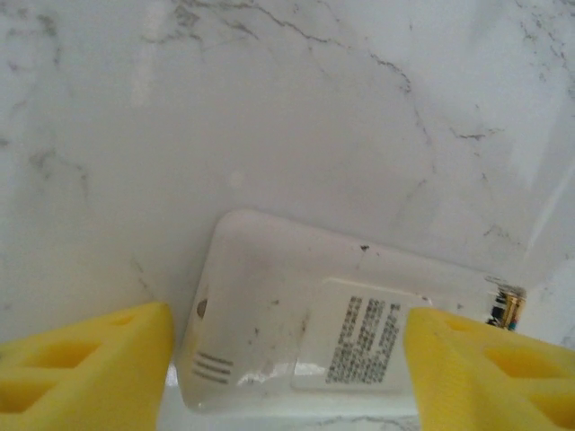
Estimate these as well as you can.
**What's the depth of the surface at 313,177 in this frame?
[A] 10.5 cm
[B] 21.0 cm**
A

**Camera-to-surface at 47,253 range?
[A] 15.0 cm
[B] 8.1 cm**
B

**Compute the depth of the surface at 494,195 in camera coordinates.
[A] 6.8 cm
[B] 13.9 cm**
B

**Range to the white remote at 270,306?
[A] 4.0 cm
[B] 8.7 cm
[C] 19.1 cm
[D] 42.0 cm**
B

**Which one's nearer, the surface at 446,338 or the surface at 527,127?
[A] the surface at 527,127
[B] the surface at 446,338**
B

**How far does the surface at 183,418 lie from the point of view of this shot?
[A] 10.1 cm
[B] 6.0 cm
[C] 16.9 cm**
A

